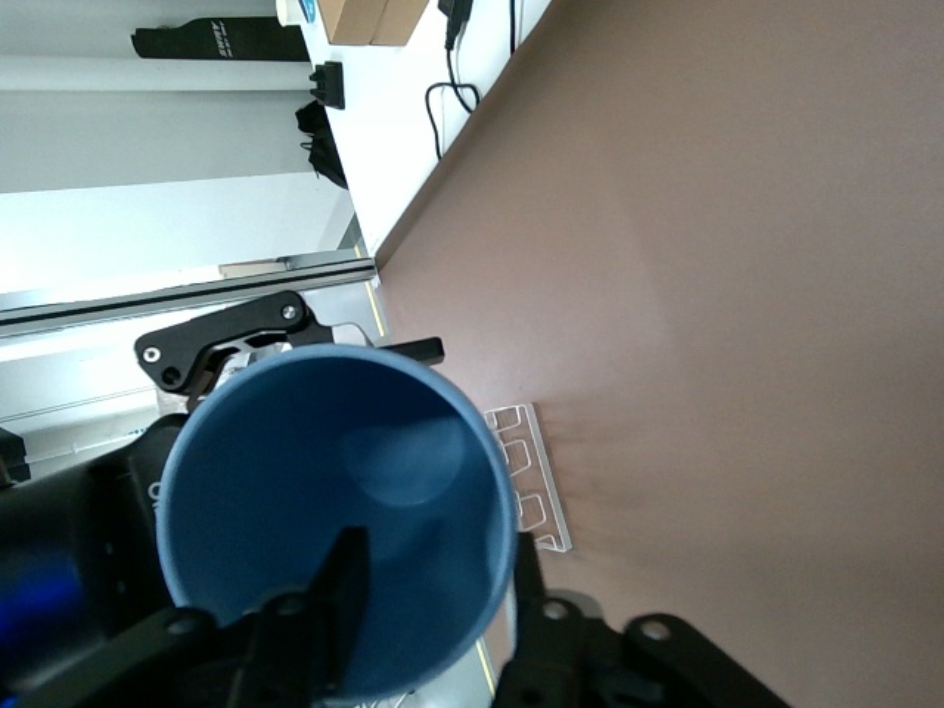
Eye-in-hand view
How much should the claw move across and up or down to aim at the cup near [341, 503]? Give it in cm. left: 3.5 cm / up: 0.5 cm
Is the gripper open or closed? The gripper is partly open, with its fingers around the rim of a blue cup.
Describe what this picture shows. A blue cup is held among black gripper parts beside a brown surface, with a clear rack on that surface and a white table carrying a cardboard box and black cables in the background.
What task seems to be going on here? Handling a blue cup
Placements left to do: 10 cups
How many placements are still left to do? There are 10 cups left to place.
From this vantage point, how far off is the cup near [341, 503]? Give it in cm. 19.6 cm
